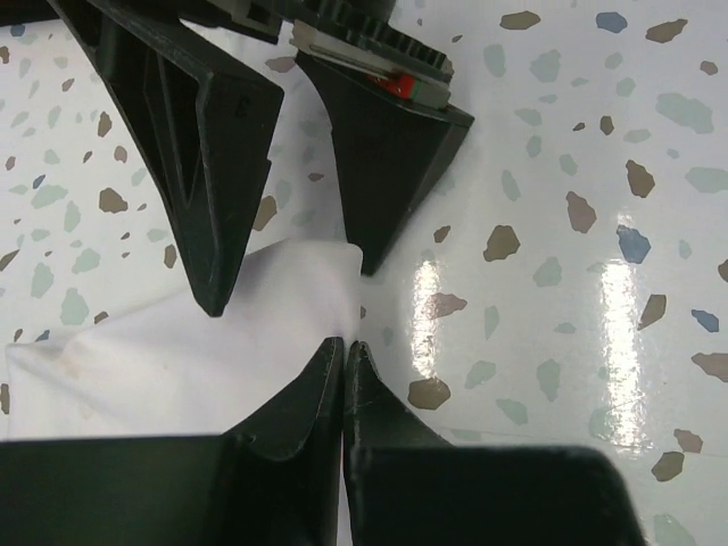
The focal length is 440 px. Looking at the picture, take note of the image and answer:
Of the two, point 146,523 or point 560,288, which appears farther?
point 560,288

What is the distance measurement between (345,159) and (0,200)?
24.5cm

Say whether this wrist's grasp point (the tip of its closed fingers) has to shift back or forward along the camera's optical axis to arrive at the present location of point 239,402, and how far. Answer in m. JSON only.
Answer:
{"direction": "forward", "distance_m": 0.042}

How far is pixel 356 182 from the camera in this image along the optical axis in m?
0.214

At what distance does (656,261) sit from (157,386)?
23.3 cm

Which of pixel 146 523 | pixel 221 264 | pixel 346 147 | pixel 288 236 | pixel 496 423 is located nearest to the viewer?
pixel 146 523

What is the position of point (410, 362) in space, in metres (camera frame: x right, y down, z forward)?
(0.018, 0.040, 0.205)

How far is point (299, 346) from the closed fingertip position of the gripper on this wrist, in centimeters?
3.3

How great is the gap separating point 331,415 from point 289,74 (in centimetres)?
23.5

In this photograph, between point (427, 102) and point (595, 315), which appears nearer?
point (427, 102)

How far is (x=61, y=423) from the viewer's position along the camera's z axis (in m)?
0.227

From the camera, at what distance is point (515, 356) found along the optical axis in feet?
0.642

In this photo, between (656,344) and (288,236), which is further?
(288,236)

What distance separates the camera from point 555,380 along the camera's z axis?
0.622 ft

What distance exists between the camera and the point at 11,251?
0.277m

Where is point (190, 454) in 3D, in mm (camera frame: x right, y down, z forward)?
(-14, 13, 33)

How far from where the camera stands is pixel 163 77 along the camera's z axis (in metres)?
0.126

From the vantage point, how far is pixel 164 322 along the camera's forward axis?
209 mm

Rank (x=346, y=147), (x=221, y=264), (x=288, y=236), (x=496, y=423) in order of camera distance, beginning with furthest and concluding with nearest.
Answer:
(x=288, y=236), (x=346, y=147), (x=496, y=423), (x=221, y=264)

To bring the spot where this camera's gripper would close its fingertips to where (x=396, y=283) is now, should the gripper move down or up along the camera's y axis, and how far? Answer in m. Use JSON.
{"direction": "up", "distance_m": 0.021}

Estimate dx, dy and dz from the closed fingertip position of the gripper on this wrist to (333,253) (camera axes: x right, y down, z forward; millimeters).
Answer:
(-6, -33, 19)

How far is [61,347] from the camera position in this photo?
0.788 feet

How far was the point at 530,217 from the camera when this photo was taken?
21.0 cm

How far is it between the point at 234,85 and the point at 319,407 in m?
0.078

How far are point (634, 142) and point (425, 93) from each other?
11.3cm

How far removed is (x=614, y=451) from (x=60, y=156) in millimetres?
356

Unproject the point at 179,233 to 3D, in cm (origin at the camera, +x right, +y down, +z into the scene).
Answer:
(-6.4, -1.4, 14.7)
